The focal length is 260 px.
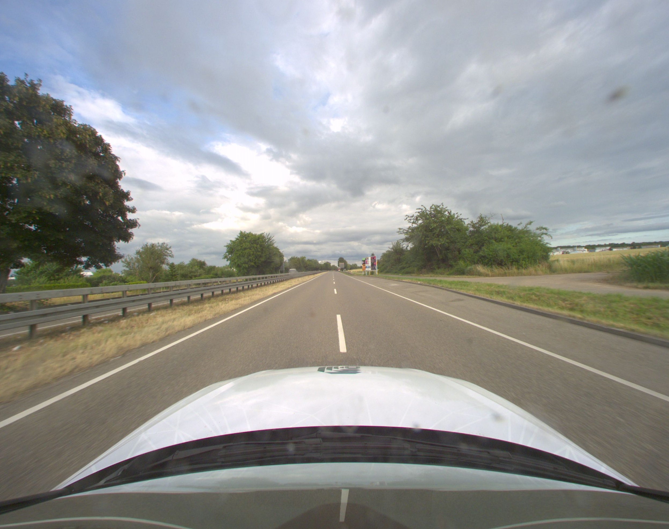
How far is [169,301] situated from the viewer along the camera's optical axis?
42.5 feet

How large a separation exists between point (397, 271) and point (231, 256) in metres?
36.7

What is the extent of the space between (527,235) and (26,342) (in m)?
35.2

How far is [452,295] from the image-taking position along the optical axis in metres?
13.2

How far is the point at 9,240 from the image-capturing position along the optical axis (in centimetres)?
1467

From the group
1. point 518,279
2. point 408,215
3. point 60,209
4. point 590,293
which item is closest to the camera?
point 590,293

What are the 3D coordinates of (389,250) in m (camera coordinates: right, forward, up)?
(13.57, 63.75, 3.24)

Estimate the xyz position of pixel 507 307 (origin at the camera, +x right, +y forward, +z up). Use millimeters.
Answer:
(6008, 8984, -1487)

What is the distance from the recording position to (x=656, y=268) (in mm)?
11305

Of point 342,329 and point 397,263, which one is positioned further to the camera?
point 397,263

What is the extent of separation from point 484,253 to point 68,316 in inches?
1180

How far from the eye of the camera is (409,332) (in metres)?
5.95

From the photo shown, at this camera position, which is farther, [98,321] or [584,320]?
[98,321]

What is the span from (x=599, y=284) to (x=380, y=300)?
35.4ft

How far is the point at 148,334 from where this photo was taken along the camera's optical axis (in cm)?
611

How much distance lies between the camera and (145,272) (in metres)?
52.8

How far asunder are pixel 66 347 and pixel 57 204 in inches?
599

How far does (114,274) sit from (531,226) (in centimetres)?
6980

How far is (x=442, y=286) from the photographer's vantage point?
675 inches

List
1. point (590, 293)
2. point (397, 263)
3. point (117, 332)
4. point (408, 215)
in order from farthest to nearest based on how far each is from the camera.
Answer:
point (397, 263)
point (408, 215)
point (590, 293)
point (117, 332)

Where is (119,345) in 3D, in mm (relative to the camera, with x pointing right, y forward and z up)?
(-4377, 5313, -1621)

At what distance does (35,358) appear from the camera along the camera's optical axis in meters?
4.29

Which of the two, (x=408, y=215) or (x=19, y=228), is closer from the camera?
(x=19, y=228)
